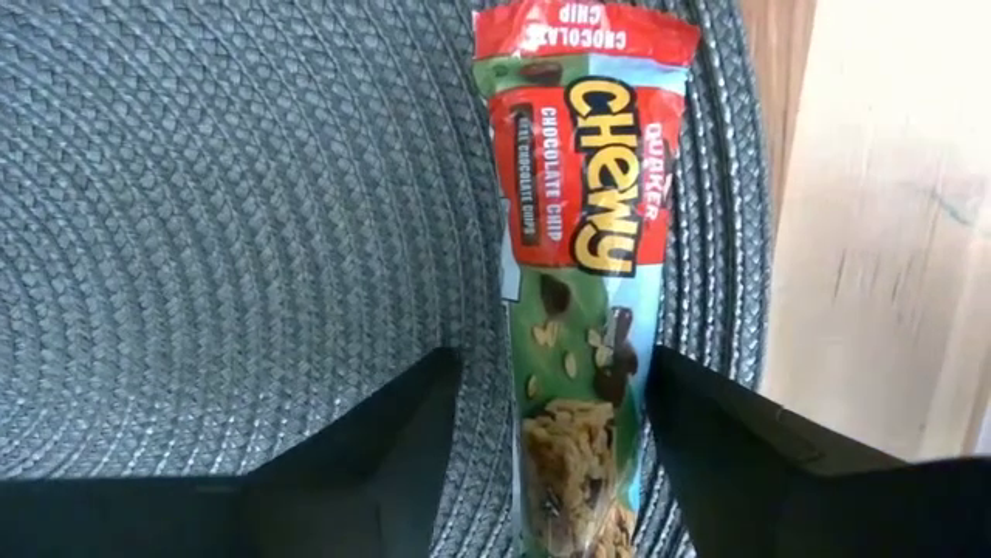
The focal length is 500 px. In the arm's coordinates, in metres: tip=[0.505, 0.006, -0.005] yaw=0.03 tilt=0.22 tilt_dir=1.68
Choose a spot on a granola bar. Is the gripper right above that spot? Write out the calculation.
Granola bar: at (581, 295)
Where the gripper would land: (552, 364)
Error right in the image ≈ 0.003 m
Error up in the image ≈ 0.020 m
Image right, in the arm's axes = (cos(yaw), sin(yaw)) = (cos(0.03), sin(0.03)) = (1.000, 0.030)
Image up, in the arm's axes = (-sin(yaw), cos(yaw)) = (-0.030, 1.000)
Move = error right × image right + error up × image up = 0.003 × (1.000, 0.030) + 0.020 × (-0.030, 1.000) = (0.002, 0.020) m
Target = tip + move = (0.505, 0.006) + (0.002, 0.020) = (0.507, 0.026) m
Distance to move = √(0.002² + 0.020²) = 0.02010 m
Lined up (within 0.02 m)? 0.02010 ≥ 0.02, so no
